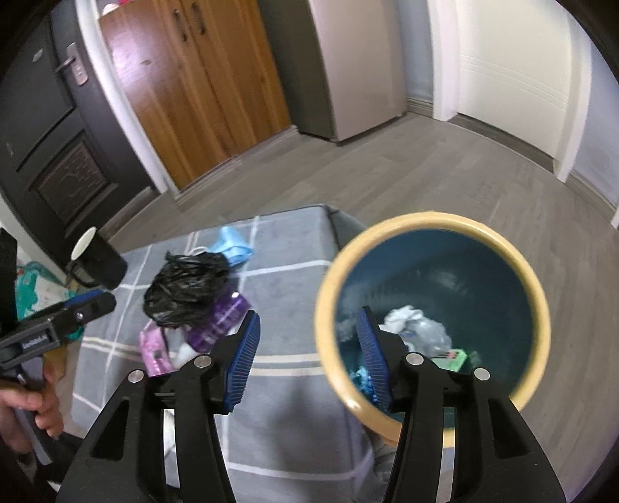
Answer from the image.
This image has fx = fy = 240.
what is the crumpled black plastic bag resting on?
it's on a table covered with a grey cloth with white stripes, along with some other items.
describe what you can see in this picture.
two black gripper fingers with blue pads reach in from the bottom, over a table with a crumpled black plastic bag, a dark mug and some purple packaging on it. to the right is a round bin with a yellowish rim and some trash inside. a dark door, wooden cabinet doors and a white door are in the background, and a person's hand is at the left edge with another black device.
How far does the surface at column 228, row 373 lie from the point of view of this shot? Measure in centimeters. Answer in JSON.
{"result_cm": 7.4}
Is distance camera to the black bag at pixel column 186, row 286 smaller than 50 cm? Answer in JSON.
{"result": true}
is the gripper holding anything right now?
no, nothing
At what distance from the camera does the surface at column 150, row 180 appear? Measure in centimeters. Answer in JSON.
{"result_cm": 111.4}
